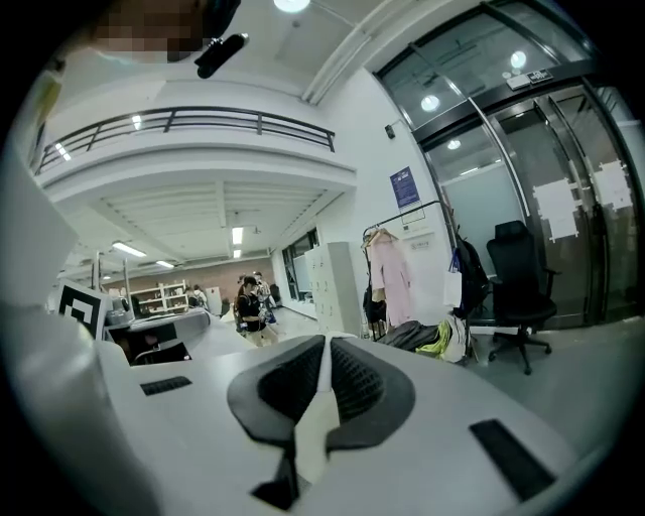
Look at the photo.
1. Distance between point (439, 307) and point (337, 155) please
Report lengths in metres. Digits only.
2.51
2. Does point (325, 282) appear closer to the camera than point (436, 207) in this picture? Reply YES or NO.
NO
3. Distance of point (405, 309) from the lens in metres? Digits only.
1.57
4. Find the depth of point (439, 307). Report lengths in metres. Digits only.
1.52
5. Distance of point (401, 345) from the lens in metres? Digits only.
1.30
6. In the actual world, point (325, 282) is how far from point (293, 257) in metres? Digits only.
2.31
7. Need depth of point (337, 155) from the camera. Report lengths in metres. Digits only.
2.06
